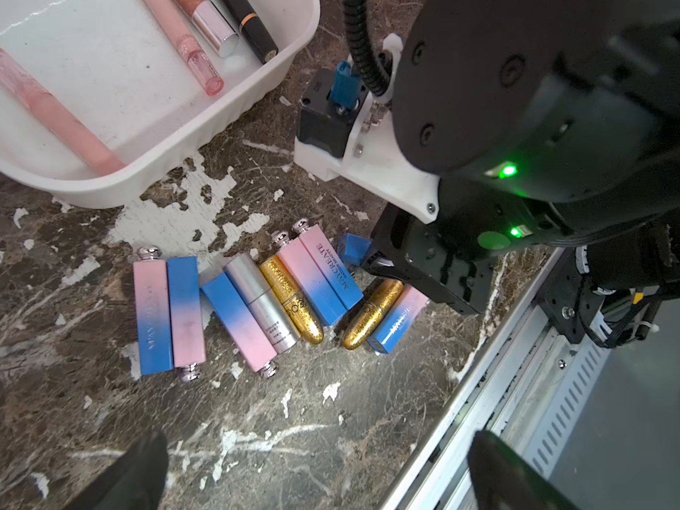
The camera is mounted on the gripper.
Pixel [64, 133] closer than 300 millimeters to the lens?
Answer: Yes
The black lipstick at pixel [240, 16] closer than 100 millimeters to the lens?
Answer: No
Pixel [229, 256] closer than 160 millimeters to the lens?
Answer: No
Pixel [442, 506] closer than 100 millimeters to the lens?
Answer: No
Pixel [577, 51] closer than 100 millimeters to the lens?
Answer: Yes
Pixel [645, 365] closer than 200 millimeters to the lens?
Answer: No
